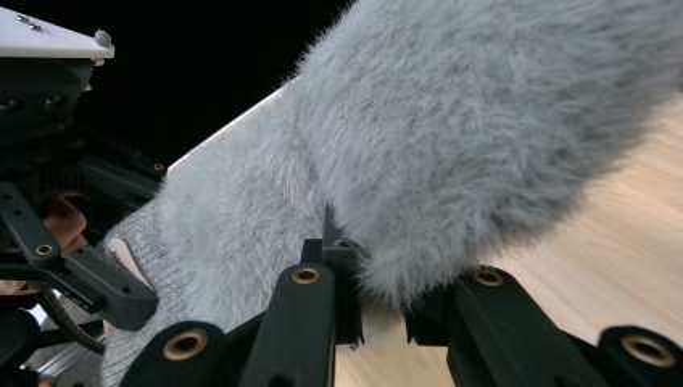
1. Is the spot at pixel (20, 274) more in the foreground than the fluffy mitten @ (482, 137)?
No.
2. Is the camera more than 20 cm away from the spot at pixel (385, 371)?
Yes.
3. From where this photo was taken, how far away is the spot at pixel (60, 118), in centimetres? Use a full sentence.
In this image, the depth of the spot at pixel (60, 118) is roughly 18.7 cm.
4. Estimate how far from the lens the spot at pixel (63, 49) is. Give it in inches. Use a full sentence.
From where the picture was taken, the spot at pixel (63, 49) is about 6.5 in away.
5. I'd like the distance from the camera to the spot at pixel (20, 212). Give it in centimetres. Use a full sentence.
The spot at pixel (20, 212) has a depth from the camera of 15.2 cm.
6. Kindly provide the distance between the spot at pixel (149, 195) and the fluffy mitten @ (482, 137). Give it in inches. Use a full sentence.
The estimated distance from the fluffy mitten @ (482, 137) to the spot at pixel (149, 195) is 7.2 in.
